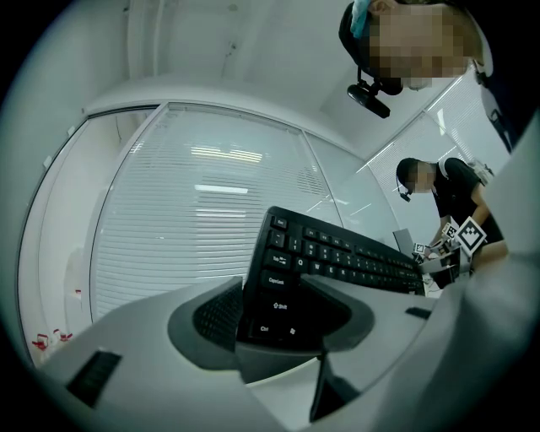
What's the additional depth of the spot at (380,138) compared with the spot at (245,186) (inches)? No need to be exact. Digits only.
26
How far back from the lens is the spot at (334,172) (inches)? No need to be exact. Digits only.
38
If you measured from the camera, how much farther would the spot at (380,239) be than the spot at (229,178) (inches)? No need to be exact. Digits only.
11
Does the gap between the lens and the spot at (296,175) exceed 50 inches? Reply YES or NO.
NO.
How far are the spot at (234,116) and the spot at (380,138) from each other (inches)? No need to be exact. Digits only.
71
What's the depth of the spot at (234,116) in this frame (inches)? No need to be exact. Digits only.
34
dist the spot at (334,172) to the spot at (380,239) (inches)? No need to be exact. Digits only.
27
